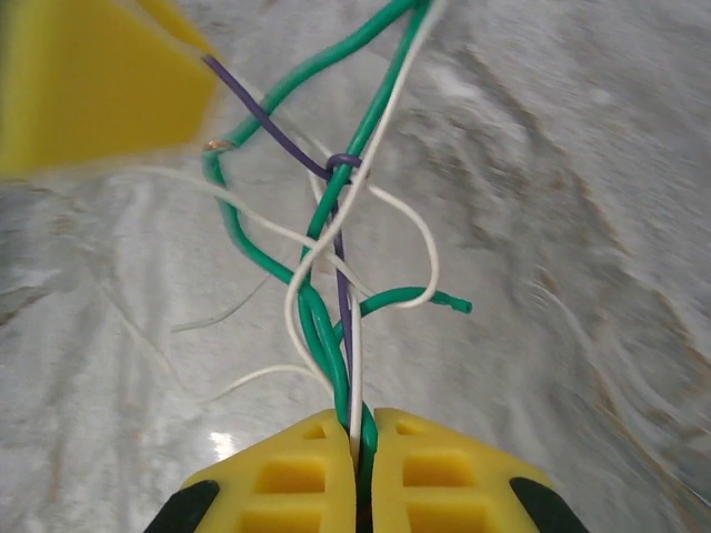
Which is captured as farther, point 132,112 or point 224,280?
point 224,280

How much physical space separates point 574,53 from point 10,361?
36.4 centimetres

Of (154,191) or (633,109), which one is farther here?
(154,191)

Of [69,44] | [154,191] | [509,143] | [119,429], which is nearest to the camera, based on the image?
[69,44]

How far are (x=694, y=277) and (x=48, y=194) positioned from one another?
0.38 meters

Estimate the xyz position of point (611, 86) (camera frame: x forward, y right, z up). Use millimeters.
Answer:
(231, 137, 97)

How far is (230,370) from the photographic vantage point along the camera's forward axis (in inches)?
8.11

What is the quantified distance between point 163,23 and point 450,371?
0.512 feet

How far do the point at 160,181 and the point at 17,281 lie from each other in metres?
0.11

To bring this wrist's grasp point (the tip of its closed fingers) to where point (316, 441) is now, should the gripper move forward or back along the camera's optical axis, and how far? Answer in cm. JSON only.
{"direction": "back", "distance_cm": 1.8}

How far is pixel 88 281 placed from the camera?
253mm

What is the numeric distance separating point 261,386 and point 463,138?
16.7cm

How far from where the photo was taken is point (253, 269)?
0.23 m

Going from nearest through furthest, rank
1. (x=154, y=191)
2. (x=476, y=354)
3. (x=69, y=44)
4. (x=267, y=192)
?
(x=69, y=44)
(x=476, y=354)
(x=267, y=192)
(x=154, y=191)

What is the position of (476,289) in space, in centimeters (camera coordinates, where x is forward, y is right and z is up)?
(19.6, 5.4, -1.0)

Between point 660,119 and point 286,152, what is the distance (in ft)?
0.66

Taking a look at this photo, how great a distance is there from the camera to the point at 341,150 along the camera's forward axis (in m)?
0.25

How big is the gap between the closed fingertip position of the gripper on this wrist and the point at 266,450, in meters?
0.03

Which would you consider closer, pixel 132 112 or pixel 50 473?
pixel 132 112

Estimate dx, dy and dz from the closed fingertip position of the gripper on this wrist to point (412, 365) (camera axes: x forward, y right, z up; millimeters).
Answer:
(94, 23, -7)

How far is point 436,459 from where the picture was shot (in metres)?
0.07

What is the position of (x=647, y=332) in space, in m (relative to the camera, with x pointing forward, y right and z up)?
(0.172, 0.116, -0.026)

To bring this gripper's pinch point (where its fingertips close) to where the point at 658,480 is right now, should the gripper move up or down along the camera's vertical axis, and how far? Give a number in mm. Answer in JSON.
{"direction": "down", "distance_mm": 39}

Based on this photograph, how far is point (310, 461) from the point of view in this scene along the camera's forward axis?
72 mm

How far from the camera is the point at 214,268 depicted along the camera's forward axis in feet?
0.78

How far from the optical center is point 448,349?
187 mm

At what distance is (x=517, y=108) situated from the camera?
23.9cm
